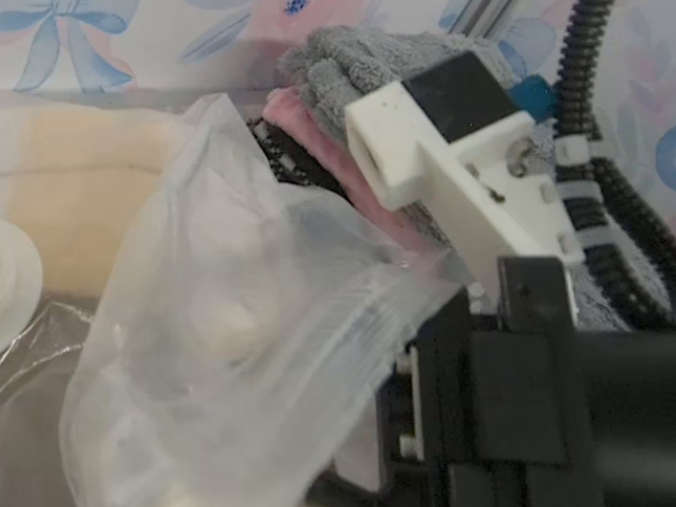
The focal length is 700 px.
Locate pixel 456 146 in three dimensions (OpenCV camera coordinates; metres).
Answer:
(0.034, -0.033, 0.247)

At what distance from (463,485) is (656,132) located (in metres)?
0.688

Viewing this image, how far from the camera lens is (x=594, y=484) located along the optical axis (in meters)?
0.185

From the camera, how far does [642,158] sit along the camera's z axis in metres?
0.818

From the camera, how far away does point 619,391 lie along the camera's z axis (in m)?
0.206

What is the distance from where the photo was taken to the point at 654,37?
0.786 metres

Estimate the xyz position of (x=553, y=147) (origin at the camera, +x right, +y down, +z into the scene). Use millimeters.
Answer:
(64, -34, 260)

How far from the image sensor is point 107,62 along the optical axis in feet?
2.004

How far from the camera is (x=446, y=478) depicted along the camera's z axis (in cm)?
19.2

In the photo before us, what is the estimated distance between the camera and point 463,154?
0.248 metres

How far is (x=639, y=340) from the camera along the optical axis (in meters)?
0.220

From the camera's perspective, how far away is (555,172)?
25.8cm

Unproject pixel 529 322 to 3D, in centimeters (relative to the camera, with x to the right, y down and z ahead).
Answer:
(4.1, 1.4, 19.6)
